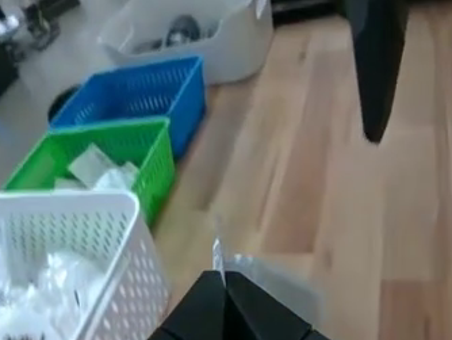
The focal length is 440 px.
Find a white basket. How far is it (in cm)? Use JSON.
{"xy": [241, 11], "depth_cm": 47.1}
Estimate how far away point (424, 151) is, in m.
0.34
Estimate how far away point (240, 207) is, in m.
0.37
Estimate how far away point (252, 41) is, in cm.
49.5
